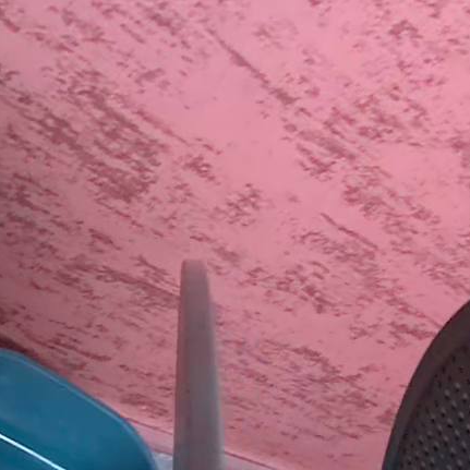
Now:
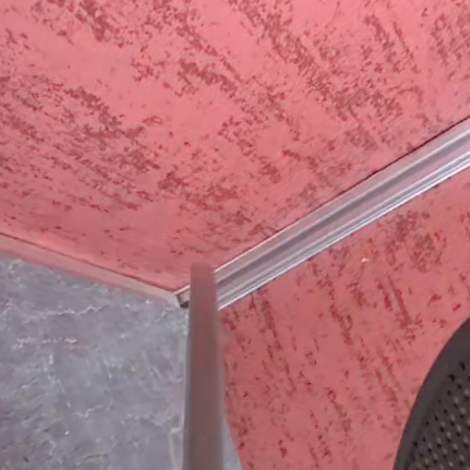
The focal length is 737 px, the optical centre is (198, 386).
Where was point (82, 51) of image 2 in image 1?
[305, 321]
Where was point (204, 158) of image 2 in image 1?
hidden
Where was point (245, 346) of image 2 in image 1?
out of view
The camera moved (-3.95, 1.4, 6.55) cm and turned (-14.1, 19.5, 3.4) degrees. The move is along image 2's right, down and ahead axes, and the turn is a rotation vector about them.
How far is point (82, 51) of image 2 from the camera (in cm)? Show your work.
Match in image 1: (305, 321)
Lens distortion: small, but non-square pixels can throw off triangulation
Estimated depth ≈ 45.4 cm
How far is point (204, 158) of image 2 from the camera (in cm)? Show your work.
Match in image 1: hidden, so can't triangulate
Estimated depth ≈ 62.7 cm
